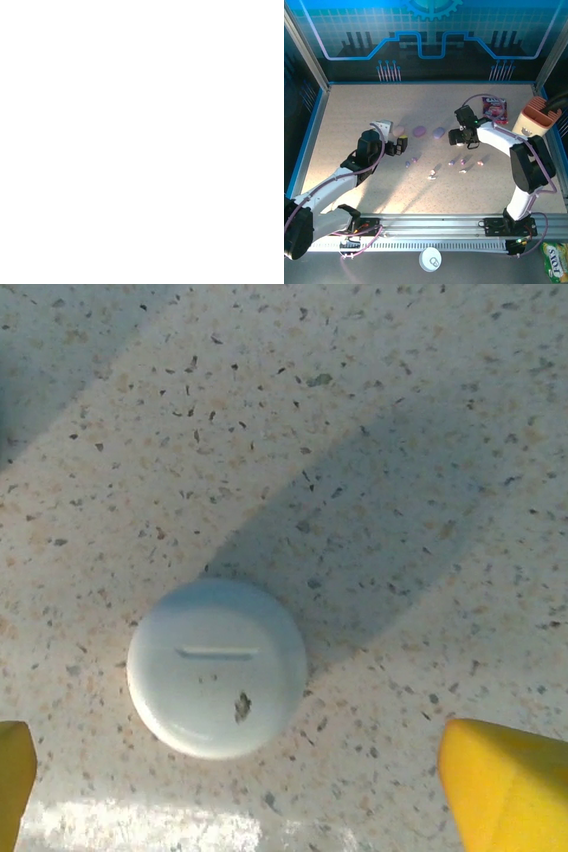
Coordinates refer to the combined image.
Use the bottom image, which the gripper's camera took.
The real-world width of the round white case located at x=217, y=665 is close to 4.9 centimeters.
The round white case located at x=217, y=665 lies at roughly 12.1 centimeters from the camera.
